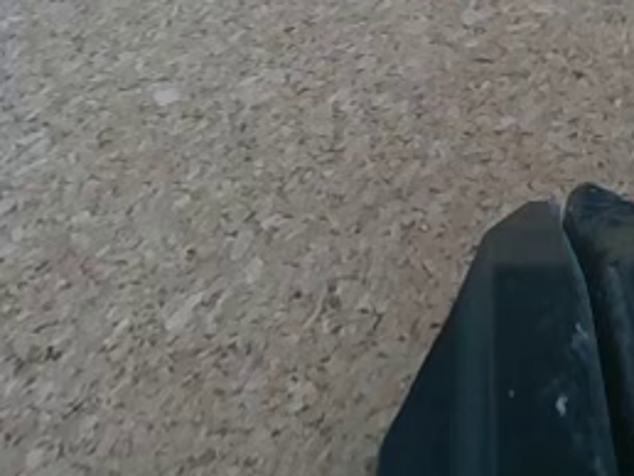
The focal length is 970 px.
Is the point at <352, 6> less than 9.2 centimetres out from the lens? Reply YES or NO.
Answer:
NO.
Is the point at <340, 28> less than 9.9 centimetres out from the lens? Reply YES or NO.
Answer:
NO.
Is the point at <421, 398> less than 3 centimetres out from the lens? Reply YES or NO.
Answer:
NO.
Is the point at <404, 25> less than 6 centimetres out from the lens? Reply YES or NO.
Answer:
NO.
